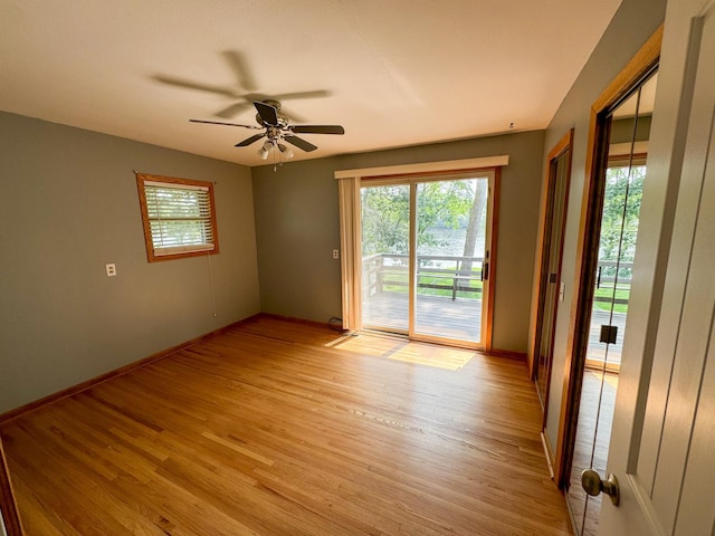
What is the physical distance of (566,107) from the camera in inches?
76.7

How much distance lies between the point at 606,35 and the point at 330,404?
286 cm

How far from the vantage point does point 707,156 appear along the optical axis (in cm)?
43

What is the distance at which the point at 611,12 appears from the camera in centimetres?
123

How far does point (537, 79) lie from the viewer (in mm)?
1816

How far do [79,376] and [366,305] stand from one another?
313 cm

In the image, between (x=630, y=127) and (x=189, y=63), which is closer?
(x=630, y=127)

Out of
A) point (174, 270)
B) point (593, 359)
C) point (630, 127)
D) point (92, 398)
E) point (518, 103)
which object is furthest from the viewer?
point (174, 270)

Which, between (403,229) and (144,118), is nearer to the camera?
(144,118)

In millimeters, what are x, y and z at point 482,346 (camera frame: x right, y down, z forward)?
(1451, 918, 3324)

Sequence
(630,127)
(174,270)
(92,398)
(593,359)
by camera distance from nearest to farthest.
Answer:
(630,127) → (593,359) → (92,398) → (174,270)

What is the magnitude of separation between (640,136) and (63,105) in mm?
3456

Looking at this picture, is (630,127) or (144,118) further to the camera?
(144,118)

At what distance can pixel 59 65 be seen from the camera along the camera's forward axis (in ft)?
5.16

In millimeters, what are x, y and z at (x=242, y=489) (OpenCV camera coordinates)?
(-665, 1289, 1658)

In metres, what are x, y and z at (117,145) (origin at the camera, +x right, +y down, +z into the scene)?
(-2.39, -1.22, 2.85)

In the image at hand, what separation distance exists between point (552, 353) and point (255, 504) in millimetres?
2062

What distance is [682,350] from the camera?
47 centimetres

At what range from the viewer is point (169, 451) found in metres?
1.95

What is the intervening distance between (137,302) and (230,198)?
1.78 m

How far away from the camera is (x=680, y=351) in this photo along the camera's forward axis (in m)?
0.47

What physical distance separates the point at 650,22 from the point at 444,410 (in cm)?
241

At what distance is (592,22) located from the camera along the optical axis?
130 cm
